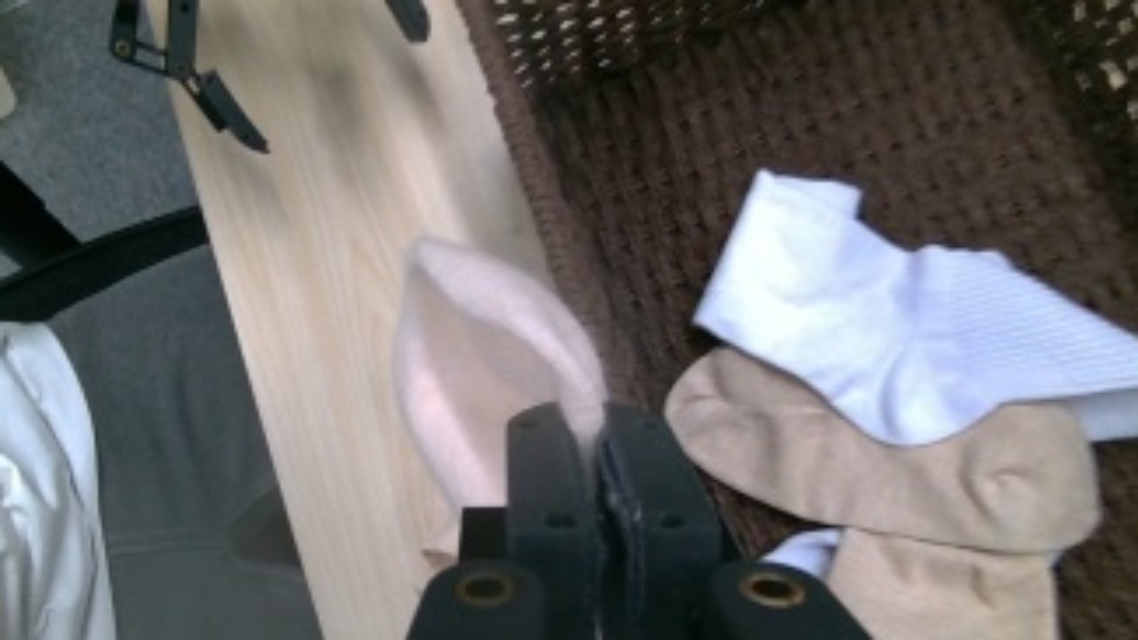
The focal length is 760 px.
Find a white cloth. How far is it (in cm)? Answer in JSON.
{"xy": [926, 337], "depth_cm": 31.7}
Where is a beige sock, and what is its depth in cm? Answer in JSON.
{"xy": [950, 603], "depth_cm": 29.4}
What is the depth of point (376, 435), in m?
0.364
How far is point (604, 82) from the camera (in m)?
0.370
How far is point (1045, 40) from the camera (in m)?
0.346
